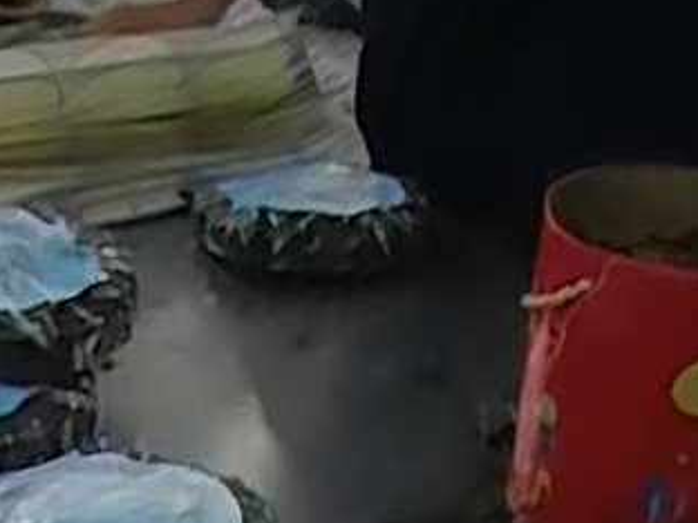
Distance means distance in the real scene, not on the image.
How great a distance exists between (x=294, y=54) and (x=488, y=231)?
0.410m

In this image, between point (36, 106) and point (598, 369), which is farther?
point (36, 106)

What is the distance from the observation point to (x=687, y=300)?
76.2 centimetres

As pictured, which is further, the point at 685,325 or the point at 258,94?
the point at 258,94

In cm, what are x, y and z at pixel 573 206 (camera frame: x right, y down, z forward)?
(13.0, -3.2, 88.5)

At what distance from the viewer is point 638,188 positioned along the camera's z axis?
0.899 m

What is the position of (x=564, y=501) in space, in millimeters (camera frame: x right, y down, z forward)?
(118, 131, 835)

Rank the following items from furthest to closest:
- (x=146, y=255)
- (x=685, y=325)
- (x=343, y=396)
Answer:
(x=146, y=255) → (x=343, y=396) → (x=685, y=325)

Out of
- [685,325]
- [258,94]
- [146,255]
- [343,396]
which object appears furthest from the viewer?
[258,94]

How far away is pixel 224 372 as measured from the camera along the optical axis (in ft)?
3.696

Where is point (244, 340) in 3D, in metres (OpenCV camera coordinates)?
(-0.080, 0.061, 1.176)

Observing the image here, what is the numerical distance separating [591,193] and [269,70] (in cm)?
62.6

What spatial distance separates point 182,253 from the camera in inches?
50.77

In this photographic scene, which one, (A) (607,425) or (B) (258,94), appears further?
(B) (258,94)

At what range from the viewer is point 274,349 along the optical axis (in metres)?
1.156

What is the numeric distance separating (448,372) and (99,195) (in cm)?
35.0

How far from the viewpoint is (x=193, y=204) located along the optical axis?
1.302 metres

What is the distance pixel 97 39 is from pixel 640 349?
0.732 meters

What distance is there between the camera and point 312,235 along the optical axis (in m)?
1.186

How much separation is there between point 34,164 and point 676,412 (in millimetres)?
683

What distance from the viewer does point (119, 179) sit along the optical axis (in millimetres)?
1306

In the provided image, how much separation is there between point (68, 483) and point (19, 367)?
105 mm

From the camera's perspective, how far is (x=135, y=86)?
136.6 centimetres
